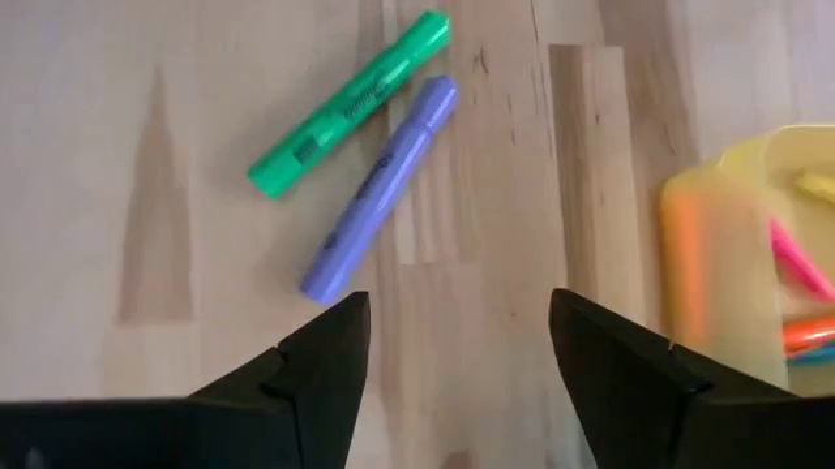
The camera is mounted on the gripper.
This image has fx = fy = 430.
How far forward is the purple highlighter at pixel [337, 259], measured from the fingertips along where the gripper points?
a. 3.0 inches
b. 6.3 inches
a.
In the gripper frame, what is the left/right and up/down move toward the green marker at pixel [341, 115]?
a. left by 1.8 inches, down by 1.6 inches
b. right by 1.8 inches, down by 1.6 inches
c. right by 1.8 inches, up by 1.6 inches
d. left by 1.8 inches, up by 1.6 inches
d.
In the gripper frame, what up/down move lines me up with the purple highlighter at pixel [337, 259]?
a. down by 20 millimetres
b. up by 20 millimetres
a.
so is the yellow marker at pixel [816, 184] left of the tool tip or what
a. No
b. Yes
a.
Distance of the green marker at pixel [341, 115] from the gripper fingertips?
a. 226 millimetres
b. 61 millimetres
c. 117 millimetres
c.
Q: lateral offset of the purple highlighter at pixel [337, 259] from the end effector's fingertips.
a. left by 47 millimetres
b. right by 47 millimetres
a.
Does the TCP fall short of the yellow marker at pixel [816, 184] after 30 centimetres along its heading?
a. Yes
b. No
b.
